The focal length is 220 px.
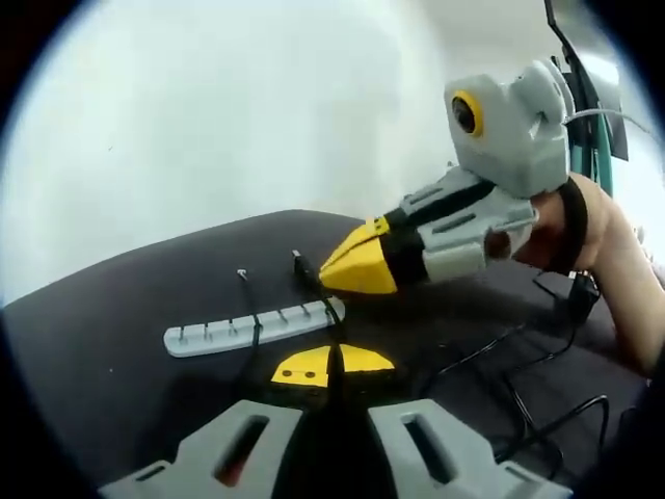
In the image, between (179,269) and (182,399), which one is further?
(179,269)

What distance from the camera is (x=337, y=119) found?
514mm

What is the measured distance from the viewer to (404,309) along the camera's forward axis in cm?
16.9

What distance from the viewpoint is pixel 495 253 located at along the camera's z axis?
9.6 centimetres

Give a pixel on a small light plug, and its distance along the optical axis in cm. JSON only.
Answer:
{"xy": [242, 274], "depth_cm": 19.9}

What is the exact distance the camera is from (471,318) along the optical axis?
15.4 centimetres

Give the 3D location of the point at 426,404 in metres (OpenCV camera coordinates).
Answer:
(0.030, 0.053, 0.057)

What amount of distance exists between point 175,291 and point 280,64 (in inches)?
18.09

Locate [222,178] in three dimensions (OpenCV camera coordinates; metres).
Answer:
(-0.201, -0.126, 0.335)

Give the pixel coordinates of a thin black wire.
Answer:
[256, 329]

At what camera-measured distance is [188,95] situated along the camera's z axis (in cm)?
22.3

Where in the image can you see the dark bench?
(104, 343)

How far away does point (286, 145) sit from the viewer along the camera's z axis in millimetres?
421

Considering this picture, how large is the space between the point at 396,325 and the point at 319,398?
0.095 meters

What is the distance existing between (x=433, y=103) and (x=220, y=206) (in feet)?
4.576

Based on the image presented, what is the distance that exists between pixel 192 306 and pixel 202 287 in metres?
0.030

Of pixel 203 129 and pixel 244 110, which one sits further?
pixel 244 110

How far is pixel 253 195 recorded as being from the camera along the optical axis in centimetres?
39.9

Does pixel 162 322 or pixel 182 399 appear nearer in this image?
pixel 182 399

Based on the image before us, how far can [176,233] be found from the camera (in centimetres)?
28.9
